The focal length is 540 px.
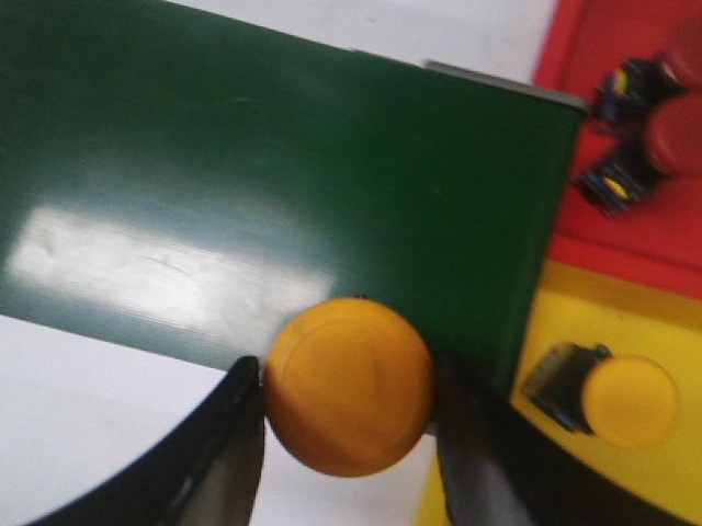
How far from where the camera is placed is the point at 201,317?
0.221m

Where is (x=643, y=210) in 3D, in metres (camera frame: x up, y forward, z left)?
(0.022, 0.302, -0.164)

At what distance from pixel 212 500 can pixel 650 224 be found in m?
0.297

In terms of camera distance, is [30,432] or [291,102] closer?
[291,102]

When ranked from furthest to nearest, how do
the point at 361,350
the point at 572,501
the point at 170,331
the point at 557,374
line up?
the point at 557,374
the point at 170,331
the point at 361,350
the point at 572,501

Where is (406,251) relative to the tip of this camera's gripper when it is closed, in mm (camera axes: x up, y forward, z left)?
(31, 112, -22)

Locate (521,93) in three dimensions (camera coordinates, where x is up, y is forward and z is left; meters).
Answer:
(0.069, 0.240, -0.077)

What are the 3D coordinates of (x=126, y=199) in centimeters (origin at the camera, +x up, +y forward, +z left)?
(2.1, 22.6, 9.2)

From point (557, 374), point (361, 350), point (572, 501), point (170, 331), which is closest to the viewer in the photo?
point (572, 501)

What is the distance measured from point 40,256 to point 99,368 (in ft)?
0.284

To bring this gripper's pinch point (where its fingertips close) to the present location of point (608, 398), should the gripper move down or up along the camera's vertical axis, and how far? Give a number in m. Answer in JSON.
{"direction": "down", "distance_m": 0.027}

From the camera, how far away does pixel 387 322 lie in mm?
114

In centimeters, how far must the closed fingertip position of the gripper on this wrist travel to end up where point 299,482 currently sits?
18.9

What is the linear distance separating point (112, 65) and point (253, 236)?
3.80 inches

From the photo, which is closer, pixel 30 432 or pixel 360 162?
pixel 360 162

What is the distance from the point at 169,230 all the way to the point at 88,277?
1.46 inches

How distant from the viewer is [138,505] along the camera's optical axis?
0.065 meters

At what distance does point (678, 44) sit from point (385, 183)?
0.144m

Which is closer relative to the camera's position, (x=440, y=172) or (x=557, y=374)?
(x=440, y=172)

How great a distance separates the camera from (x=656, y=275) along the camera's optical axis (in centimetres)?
26.9

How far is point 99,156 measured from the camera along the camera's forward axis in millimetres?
228

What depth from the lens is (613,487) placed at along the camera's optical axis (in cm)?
6.9

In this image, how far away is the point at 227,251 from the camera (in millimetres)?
225

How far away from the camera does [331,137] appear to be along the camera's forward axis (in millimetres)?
234

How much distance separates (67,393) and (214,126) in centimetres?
16.3

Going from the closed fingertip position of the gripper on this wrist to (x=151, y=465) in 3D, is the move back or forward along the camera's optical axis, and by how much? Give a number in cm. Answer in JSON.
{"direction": "back", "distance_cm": 4.2}

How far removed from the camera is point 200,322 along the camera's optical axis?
0.221 m
